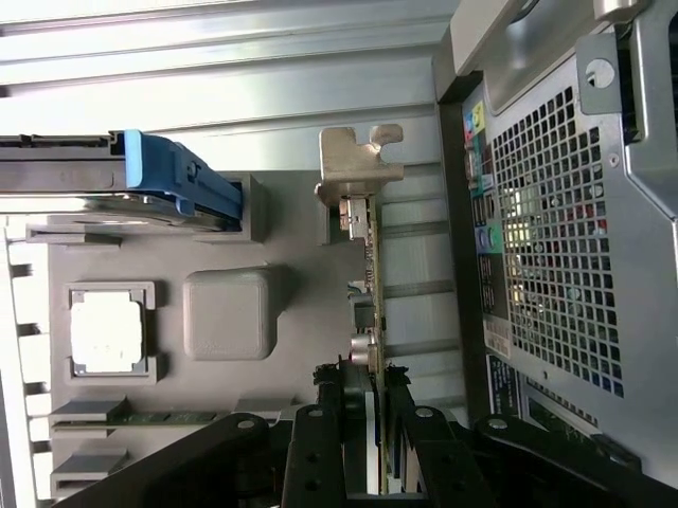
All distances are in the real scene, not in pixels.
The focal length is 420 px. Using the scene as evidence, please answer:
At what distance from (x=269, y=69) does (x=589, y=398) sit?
0.848ft

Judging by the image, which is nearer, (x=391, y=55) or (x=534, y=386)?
(x=534, y=386)

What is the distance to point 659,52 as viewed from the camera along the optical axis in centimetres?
12.6

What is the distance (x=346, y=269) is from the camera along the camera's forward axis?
274mm

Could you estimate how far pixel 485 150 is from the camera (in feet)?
0.766

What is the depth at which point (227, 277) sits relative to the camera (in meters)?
0.134

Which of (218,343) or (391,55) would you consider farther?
(391,55)

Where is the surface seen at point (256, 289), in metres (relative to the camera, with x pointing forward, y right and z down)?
(0.133, -0.026, 0.010)

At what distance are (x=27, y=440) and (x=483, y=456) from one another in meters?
0.314

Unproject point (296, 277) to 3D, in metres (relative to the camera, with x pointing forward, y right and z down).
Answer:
(0.273, -0.027, 0.012)

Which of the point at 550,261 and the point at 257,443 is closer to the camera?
the point at 257,443

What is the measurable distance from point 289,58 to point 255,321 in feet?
0.691

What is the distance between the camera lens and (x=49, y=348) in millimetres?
272

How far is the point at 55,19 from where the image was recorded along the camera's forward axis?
0.909 ft

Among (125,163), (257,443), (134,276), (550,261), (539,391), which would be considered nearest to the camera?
(257,443)

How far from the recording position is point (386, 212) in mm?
280

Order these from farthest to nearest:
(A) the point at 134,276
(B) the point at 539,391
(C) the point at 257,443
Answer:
(A) the point at 134,276 → (B) the point at 539,391 → (C) the point at 257,443

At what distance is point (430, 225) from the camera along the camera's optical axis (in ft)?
0.914

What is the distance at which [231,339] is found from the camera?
0.437 ft

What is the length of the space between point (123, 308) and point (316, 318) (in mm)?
120

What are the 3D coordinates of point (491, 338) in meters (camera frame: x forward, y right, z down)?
(0.252, 0.093, 0.048)

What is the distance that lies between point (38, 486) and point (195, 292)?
0.259m

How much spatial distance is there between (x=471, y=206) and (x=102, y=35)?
0.270m
